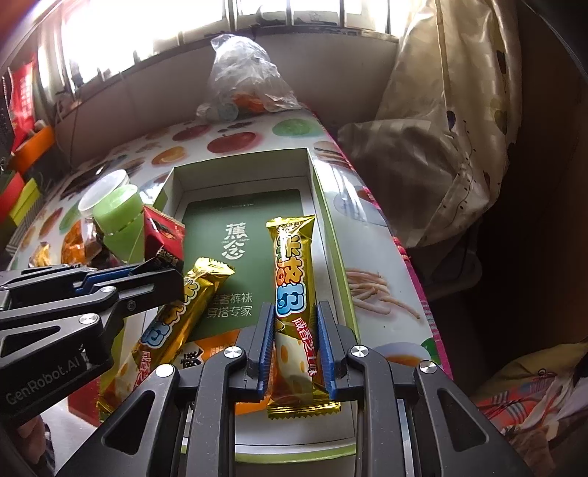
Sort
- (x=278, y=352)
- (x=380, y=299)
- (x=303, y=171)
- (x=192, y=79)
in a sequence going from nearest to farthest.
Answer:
(x=278, y=352) → (x=380, y=299) → (x=303, y=171) → (x=192, y=79)

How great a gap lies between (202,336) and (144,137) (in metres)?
0.57

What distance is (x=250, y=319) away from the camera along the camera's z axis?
142 mm

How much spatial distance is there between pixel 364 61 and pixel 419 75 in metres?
0.15

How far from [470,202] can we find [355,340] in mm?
461

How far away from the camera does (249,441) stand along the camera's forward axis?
3.54 inches

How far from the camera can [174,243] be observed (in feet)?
0.40

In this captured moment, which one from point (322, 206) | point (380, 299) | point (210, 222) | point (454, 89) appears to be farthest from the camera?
point (454, 89)

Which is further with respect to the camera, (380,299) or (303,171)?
(303,171)

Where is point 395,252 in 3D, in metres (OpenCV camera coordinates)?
(0.084, 0.003, 0.170)

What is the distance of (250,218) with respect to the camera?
202mm

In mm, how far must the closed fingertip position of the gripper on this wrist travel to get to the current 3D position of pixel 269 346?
42

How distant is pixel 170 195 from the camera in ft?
0.67

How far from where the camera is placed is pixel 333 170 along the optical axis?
0.823ft

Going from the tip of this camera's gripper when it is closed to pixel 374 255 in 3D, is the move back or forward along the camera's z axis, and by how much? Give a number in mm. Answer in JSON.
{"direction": "forward", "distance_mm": 40}

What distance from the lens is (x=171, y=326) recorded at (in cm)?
11.3

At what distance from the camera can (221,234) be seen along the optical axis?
7.54 inches

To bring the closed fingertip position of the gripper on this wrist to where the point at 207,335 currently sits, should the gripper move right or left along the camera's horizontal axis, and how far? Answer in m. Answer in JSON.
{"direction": "left", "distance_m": 0.057}

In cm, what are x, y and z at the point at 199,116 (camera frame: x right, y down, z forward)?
(-21.0, -30.0, 41.3)

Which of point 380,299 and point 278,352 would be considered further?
point 380,299

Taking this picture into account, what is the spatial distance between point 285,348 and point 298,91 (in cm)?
60.5

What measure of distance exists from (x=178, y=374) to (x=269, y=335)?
44mm

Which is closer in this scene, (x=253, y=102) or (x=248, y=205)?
(x=248, y=205)

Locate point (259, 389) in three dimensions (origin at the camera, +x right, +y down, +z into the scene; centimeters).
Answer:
(-1.1, 4.8, 6.7)

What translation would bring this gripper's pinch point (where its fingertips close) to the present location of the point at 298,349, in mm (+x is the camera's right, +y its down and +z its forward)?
(1, 10, -31)

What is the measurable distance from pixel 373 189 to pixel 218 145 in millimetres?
363

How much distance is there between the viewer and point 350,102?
0.52m
